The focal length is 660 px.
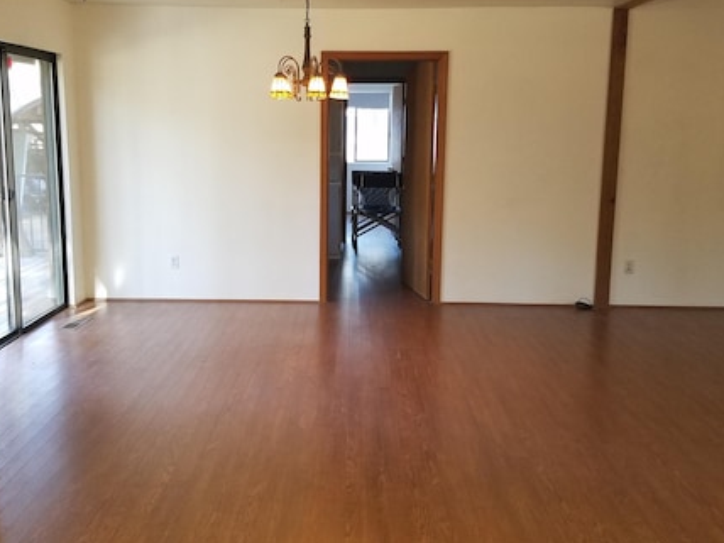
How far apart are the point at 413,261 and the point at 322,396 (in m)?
2.90

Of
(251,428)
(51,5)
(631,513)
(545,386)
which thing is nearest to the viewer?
(631,513)

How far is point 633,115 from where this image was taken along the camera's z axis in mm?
5477

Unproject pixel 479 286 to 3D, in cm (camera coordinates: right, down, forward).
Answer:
(100, 12, 575)

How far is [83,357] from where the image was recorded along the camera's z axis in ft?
14.0

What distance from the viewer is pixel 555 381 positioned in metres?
4.06

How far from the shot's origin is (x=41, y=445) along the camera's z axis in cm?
307

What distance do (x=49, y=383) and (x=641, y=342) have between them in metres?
3.96

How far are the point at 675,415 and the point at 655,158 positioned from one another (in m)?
2.68

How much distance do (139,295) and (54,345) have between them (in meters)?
1.22

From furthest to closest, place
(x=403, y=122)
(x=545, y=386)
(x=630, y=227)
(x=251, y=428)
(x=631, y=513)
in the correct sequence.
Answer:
(x=403, y=122)
(x=630, y=227)
(x=545, y=386)
(x=251, y=428)
(x=631, y=513)

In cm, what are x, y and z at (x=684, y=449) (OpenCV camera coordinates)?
(151, 83, 323)

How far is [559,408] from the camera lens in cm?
365

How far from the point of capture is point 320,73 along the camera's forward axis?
3.90 m

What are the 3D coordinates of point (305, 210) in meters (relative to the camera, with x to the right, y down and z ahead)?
(-0.48, -0.52, 5.57)

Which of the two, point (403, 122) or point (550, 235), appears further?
point (403, 122)

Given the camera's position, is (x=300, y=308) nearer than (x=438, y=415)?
No

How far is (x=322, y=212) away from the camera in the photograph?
5.55m

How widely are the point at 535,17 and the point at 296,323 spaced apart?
311 centimetres

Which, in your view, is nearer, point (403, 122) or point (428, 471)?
point (428, 471)

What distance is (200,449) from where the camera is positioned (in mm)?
3074

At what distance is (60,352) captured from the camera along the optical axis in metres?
4.34

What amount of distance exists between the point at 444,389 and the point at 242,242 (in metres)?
2.46
